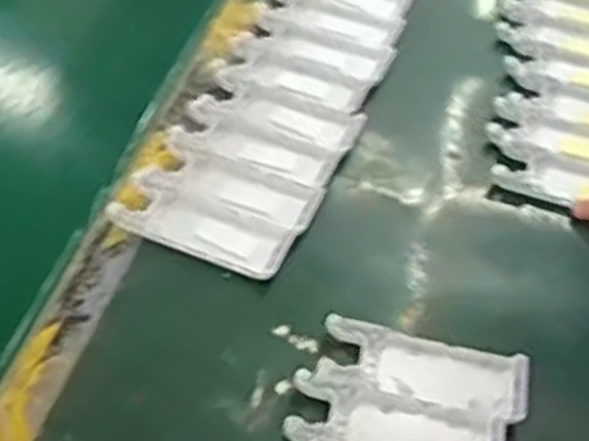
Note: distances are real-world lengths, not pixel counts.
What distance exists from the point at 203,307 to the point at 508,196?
0.216 m

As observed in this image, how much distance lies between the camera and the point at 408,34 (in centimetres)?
67.9

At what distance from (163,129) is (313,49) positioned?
144 millimetres

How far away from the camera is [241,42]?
659mm

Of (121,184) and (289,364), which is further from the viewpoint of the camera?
(121,184)

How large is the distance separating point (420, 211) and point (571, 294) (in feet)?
0.321

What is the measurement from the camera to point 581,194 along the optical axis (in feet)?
1.915

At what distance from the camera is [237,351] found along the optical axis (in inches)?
19.07

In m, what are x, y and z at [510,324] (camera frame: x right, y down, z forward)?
(0.118, 0.058, 0.504)

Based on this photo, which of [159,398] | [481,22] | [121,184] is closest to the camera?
[159,398]

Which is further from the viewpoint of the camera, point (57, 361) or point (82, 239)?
point (82, 239)

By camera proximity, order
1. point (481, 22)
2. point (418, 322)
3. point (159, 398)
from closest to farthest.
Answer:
point (159, 398)
point (418, 322)
point (481, 22)

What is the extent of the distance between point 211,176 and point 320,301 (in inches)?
4.46

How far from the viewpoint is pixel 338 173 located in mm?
576

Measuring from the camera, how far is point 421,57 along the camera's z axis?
66.3cm

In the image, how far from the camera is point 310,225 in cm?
54.1

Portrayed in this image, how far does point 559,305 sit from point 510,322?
0.033 m

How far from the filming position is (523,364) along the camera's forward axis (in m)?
0.484

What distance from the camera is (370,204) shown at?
558mm

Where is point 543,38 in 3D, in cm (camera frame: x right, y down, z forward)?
(18.8, -13.8, 70.2)

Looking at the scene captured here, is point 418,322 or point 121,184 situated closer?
point 418,322

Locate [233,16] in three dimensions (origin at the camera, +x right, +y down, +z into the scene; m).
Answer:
(-0.047, -0.158, 0.695)

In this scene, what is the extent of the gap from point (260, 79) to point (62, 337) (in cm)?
24.9
